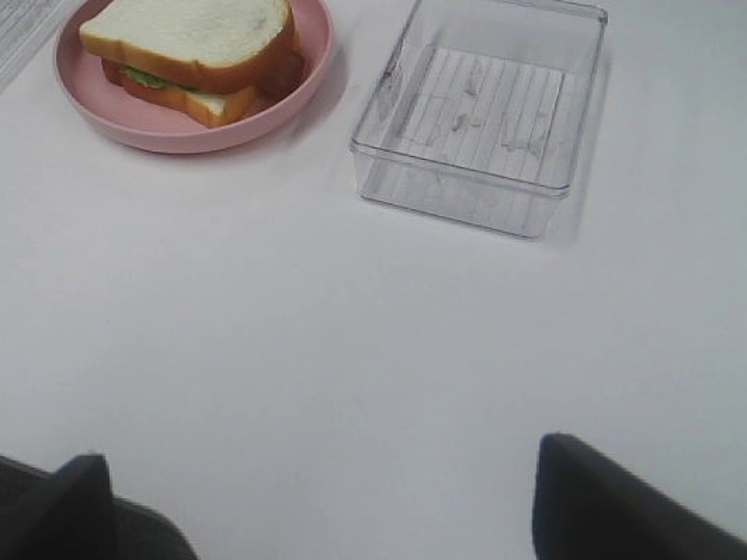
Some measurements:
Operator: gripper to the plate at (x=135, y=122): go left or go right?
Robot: For alignment with the plate at (x=135, y=122), the direction of travel is left.
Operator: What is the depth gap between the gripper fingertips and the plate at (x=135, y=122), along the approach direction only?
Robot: For the fingertips to be even with the plate at (x=135, y=122), the arm must advance 42.1 cm.
